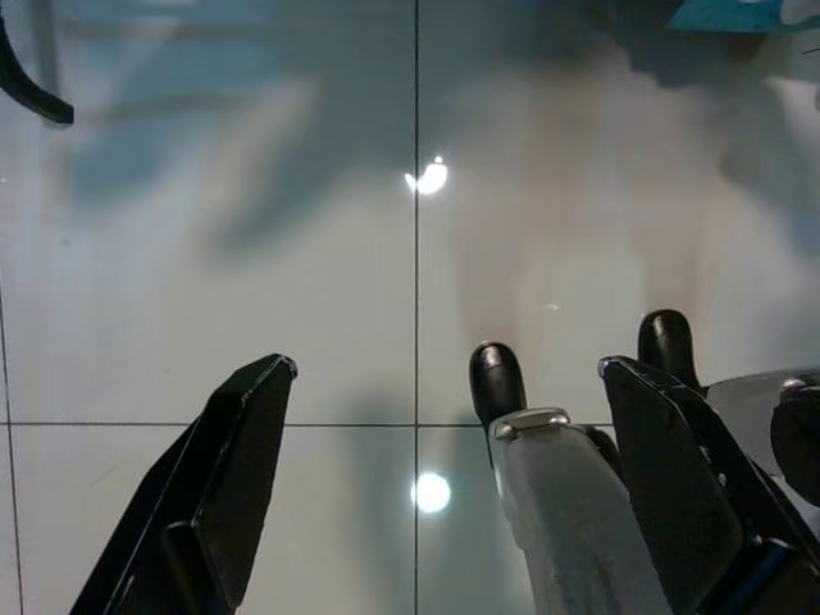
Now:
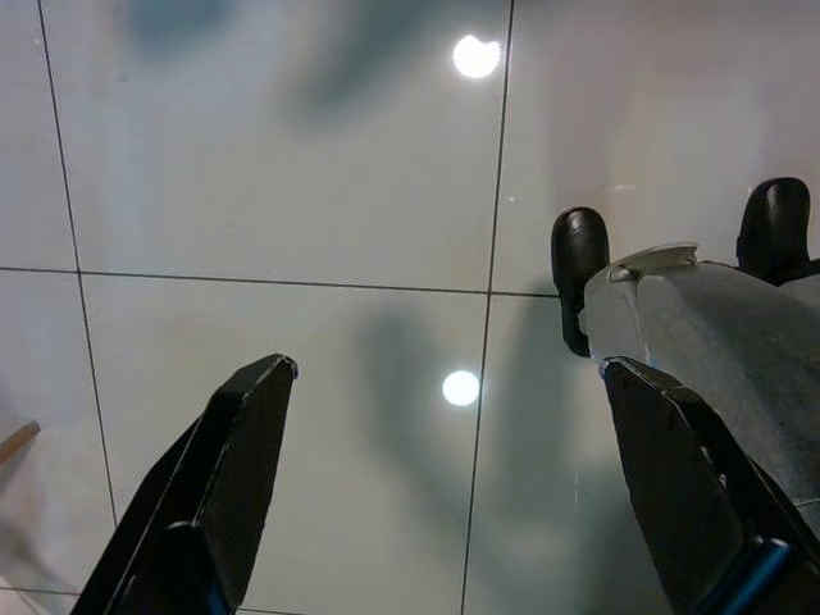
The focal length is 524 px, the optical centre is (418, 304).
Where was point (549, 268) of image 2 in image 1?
[469, 399]
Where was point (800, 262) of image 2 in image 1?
[691, 383]
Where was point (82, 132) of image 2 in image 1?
[23, 288]
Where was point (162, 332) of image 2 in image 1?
[93, 479]
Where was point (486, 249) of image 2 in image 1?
[410, 384]
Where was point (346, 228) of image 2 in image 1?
hidden
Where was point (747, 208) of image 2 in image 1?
[640, 336]
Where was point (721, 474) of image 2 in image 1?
on the gripper
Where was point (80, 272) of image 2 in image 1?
[10, 423]
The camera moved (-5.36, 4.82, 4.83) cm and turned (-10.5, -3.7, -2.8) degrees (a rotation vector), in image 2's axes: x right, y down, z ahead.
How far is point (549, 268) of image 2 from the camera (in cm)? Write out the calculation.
Same point in image 1: (469, 399)
Lens distortion: small
Corrected for the turn = (469, 399) rotated by (10.5, 3.7, 2.8) degrees = (500, 305)
Parallax in x = 500 − 549 = -49 px
Pixels from centre = 500 − 418 = 82 px
Depth = (focal length × move right − pixels from centre × move ahead) ÷ parallax = (524 × (-5.36) − 82 × 4.83) ÷ (-49) = (-2808.64 − 396.06) ÷ (-49) = -3204.7 ÷ (-49) = 65.4 cm
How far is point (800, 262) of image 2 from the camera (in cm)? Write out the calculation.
Same point in image 1: (691, 383)
Lens distortion: small
Corrected for the turn = (691, 383) rotated by (10.5, 3.7, 2.8) degrees = (730, 302)
Parallax in x = 730 − 800 = -70 px
Pixels from centre = 730 − 418 = 312 px
Depth = (focal length × move right − pixels from centre × move ahead) ÷ parallax = (524 × (-5.36) − 312 × 4.83) ÷ (-70) = (-2808.64 − 1506.96) ÷ (-70) = -4315.6 ÷ (-70) = 61.7 cm
